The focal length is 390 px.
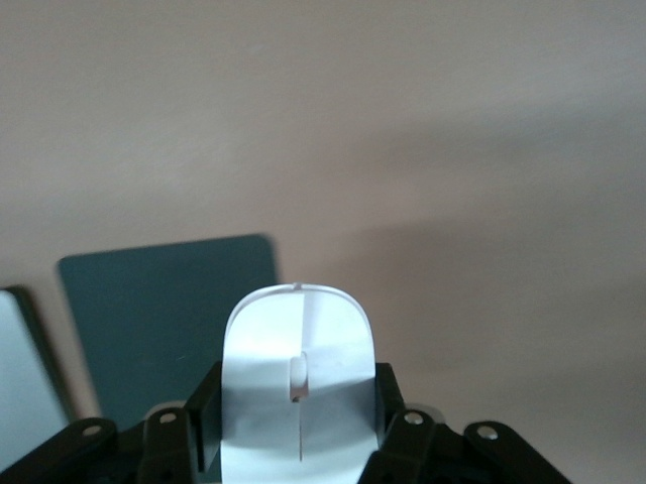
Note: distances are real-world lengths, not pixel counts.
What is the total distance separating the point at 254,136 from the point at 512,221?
187mm

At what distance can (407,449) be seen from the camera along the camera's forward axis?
0.317 ft

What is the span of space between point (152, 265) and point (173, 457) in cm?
21.4

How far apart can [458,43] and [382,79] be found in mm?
53

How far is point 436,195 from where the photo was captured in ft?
0.882

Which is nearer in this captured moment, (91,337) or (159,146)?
(159,146)

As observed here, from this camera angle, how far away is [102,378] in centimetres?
30.2

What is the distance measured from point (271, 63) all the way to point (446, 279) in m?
0.190

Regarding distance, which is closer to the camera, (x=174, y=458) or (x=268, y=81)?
(x=174, y=458)

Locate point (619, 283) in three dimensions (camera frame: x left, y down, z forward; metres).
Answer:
(-0.213, 0.027, 0.282)

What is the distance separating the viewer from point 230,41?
0.812ft

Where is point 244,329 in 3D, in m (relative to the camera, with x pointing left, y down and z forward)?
(0.027, 0.028, 0.131)

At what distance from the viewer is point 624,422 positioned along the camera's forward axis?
0.308m

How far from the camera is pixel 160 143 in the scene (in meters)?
0.262

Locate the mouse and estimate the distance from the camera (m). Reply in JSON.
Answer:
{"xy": [299, 388], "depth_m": 0.131}

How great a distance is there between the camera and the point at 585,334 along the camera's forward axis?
0.956 feet

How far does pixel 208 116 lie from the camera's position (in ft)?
0.847

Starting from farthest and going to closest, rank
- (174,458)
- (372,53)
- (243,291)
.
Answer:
1. (243,291)
2. (372,53)
3. (174,458)
